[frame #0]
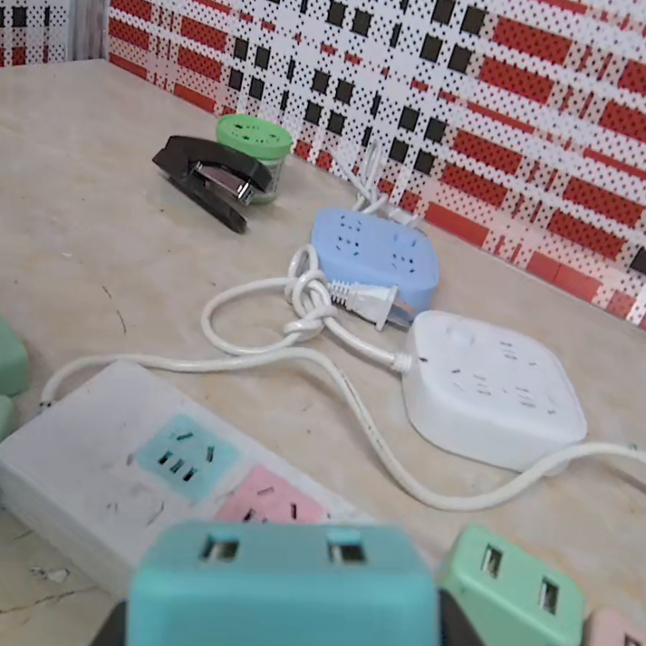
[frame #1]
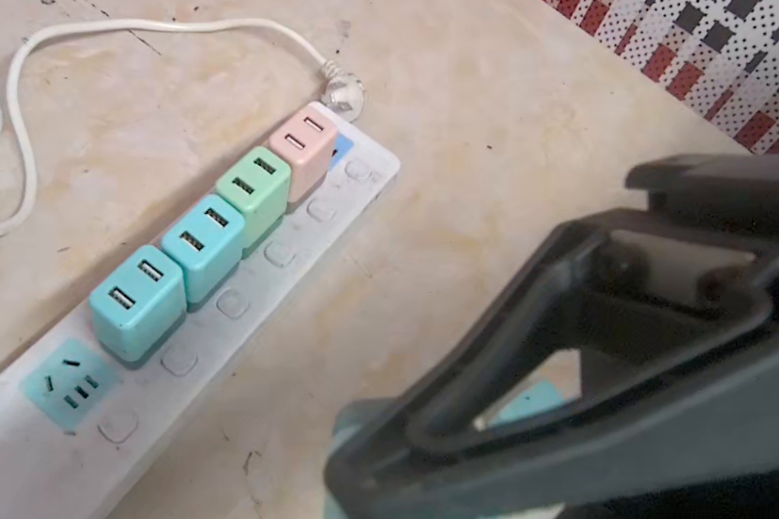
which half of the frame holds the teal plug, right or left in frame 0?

Right.

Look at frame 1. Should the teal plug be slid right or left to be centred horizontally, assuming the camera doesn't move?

Right.

